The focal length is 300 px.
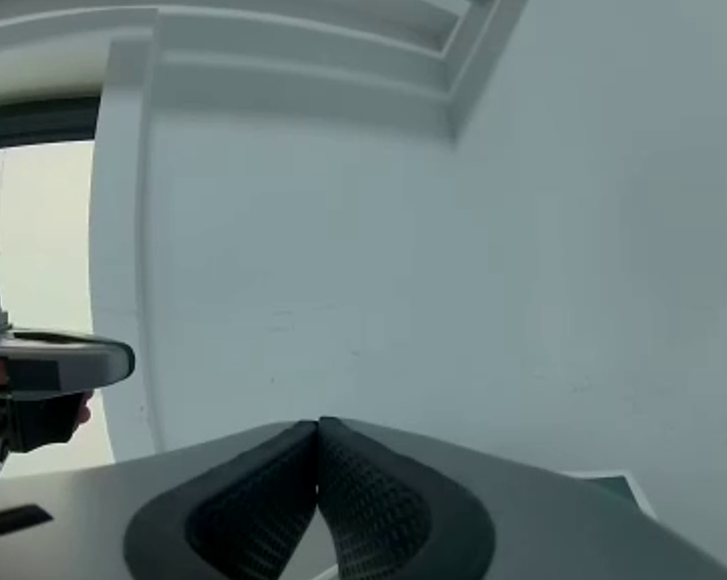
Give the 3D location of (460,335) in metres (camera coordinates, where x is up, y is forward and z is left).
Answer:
(-0.150, 0.993, -0.319)

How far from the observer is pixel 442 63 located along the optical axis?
93.6cm

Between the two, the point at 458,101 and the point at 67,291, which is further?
the point at 458,101

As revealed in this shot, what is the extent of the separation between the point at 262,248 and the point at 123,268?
0.325m

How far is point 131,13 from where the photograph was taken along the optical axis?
18.10 inches

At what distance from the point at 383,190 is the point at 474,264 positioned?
36.7 cm

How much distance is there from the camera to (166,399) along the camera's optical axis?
2.045 ft

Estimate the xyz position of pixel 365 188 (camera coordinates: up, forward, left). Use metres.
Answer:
(0.284, 0.823, -0.009)

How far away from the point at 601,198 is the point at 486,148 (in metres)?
0.384

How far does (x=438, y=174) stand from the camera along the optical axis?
93.3 cm

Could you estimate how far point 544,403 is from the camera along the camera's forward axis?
0.725 m

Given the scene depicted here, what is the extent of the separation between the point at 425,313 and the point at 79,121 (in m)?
1.254

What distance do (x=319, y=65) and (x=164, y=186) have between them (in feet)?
1.835

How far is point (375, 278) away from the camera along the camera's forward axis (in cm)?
84.7

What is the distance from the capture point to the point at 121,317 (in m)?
0.540

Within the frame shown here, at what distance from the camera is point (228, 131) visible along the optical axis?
650mm

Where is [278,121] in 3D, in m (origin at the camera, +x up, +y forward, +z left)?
(0.441, 0.706, 0.215)

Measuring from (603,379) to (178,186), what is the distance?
106.3 centimetres

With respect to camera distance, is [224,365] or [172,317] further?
[224,365]

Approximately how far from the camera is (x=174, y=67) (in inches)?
22.43

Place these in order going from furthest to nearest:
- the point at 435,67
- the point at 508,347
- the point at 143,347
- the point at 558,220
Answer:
the point at 435,67, the point at 508,347, the point at 558,220, the point at 143,347

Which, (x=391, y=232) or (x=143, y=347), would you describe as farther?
(x=391, y=232)

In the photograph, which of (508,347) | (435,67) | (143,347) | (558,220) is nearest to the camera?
(143,347)
